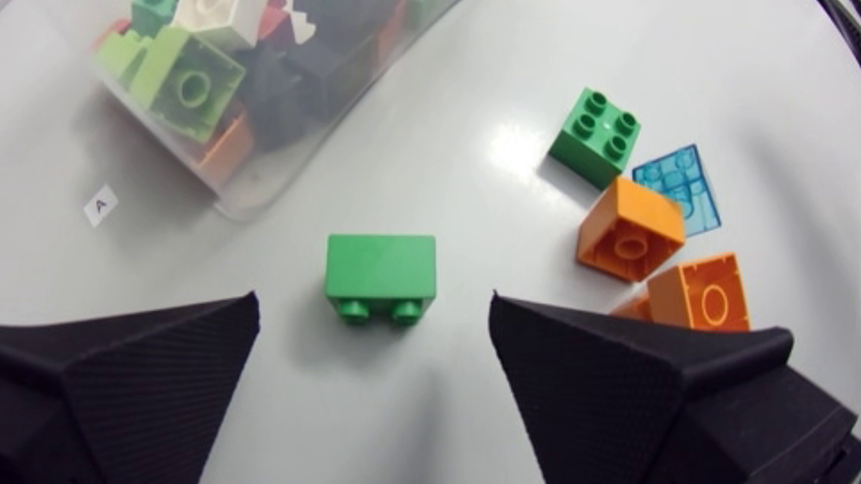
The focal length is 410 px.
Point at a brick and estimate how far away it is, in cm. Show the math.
Position in the image: (381, 274)
Opposite edges: (326, 280), (434, 280)
Size in pixels = 434 − 326 = 108 px
Real size ≈ 3.1 cm
Depth = focal length × real size ÷ size in pixels = 410 × 3.1 ÷ 108 = 11.8 cm
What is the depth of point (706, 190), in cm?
11.4
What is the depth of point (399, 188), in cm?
15.9
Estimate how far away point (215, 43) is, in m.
0.086
